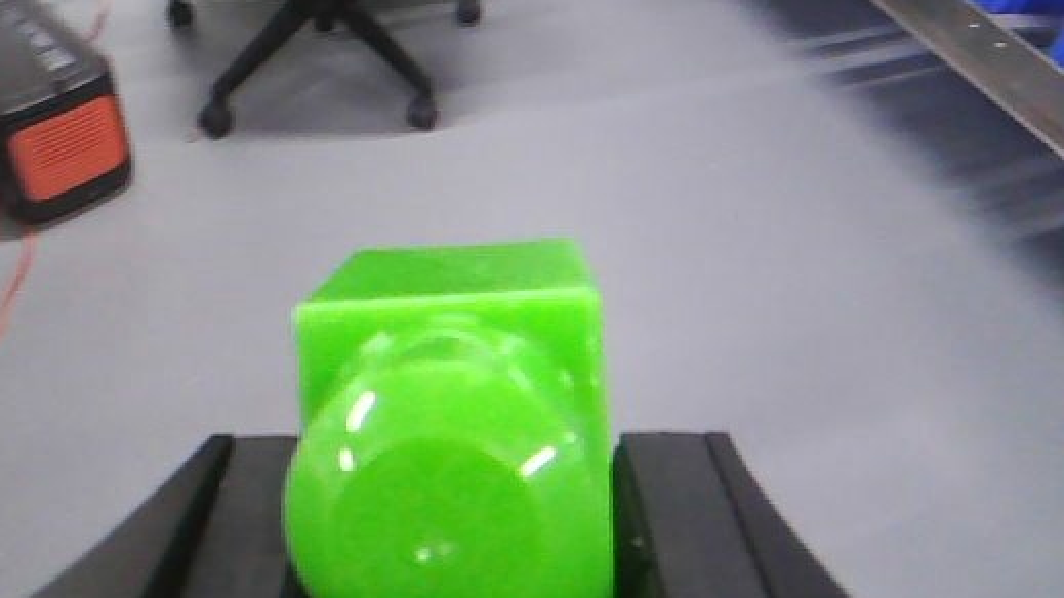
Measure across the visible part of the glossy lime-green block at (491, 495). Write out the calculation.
Real size ≈ 3.0 cm
Edge pixels: (285, 500), (609, 493)
Size in the image = sqrt((609 - 285)^2 + (500 - 493)^2) = 324 px
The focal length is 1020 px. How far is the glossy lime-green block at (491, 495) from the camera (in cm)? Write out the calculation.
Distance = focal length * real size / size in the image = 1020 * 3.0 / 324 = 9.4 cm
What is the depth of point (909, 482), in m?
1.360
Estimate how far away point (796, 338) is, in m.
1.531
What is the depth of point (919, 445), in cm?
140.3
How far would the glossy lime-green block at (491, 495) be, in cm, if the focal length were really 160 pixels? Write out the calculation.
Distance = focal length * real size / size in the image = 160 * 3.0 / 324 = 1.5 cm
